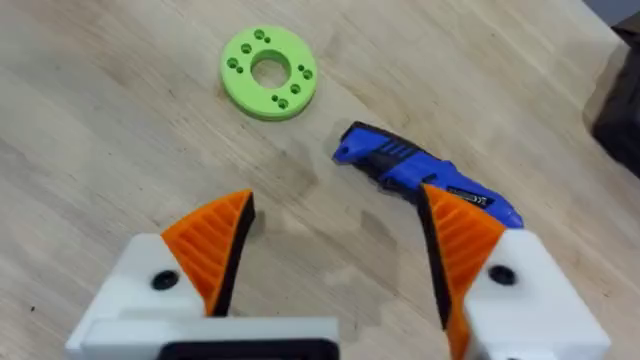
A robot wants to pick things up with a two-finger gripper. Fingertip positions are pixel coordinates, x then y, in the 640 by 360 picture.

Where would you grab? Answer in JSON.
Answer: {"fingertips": [[366, 186], [394, 130]]}

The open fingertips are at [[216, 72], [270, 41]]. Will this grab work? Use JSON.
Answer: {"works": false, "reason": "finger_hits_object"}

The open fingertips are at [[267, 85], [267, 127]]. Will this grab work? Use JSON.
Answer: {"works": true}

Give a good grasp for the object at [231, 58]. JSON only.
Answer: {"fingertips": [[211, 60], [266, 76]]}

